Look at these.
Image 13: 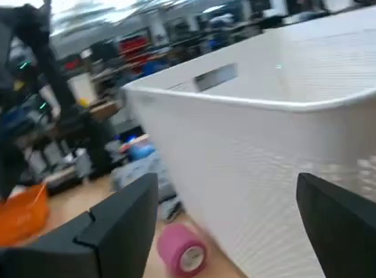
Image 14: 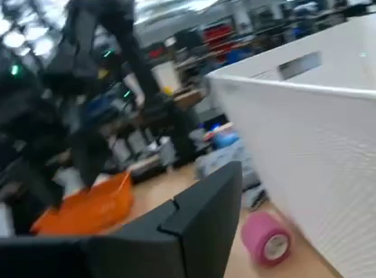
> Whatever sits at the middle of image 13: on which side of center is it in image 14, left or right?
right
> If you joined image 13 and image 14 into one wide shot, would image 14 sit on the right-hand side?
no
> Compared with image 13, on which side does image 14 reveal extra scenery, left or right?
left
